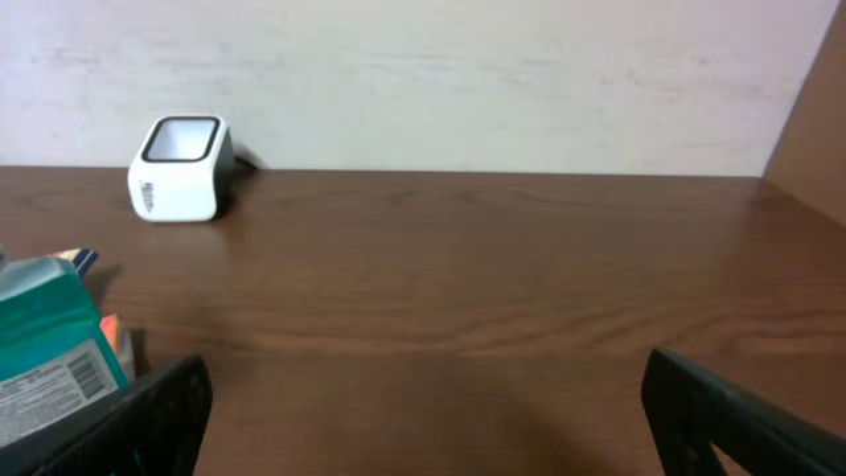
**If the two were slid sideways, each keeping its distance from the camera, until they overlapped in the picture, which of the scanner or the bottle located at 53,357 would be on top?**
the bottle

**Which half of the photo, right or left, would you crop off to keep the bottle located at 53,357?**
right

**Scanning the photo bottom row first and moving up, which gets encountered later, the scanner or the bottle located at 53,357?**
the scanner

